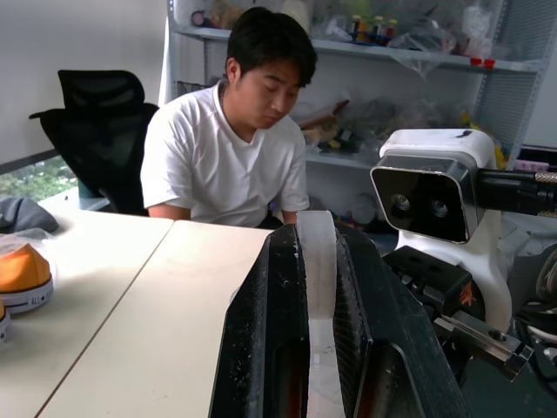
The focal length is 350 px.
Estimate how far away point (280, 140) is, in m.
0.96
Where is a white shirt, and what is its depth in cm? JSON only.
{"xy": [200, 169], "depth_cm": 87.5}
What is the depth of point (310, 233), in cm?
8.8
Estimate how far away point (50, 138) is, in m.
1.09
